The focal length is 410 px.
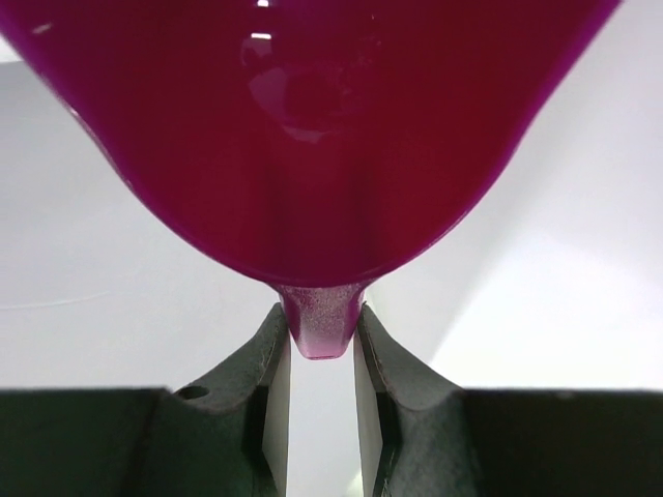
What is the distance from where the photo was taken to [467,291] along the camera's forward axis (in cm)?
61.0

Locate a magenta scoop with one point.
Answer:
(322, 135)

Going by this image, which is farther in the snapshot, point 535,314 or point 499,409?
point 535,314

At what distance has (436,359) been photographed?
60.6cm

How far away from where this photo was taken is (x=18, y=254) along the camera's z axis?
1.530 ft

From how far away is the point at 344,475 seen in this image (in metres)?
0.609

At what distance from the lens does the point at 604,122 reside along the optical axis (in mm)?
481

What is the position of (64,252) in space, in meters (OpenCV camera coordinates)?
(-0.330, 0.003, 0.499)

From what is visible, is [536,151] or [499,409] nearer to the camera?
[499,409]

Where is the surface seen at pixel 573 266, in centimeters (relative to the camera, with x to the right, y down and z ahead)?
(34.6, 2.4, 57.0)

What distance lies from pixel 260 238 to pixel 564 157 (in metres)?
0.564

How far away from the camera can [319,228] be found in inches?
3.13

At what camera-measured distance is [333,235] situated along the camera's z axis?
0.080m

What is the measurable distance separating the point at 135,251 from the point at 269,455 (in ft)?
1.791

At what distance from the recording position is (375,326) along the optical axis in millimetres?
111

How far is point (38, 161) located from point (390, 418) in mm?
560

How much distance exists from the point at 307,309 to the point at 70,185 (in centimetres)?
51.6

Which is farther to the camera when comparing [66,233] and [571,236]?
[571,236]
